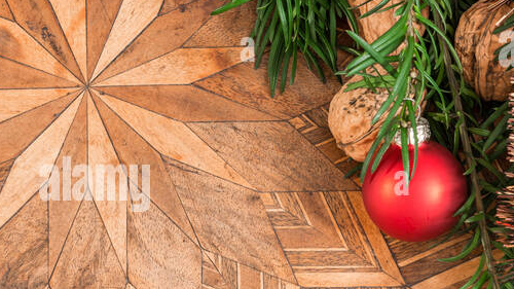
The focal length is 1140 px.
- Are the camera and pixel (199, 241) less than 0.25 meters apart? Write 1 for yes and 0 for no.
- 0
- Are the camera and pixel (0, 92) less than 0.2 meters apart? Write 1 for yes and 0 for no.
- 0
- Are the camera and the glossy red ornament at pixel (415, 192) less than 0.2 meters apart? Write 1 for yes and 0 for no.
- 0
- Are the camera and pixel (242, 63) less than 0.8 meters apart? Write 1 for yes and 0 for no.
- 1
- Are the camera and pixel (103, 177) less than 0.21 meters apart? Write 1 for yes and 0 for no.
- 0
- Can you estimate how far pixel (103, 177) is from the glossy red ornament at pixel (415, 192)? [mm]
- ~125 millimeters.
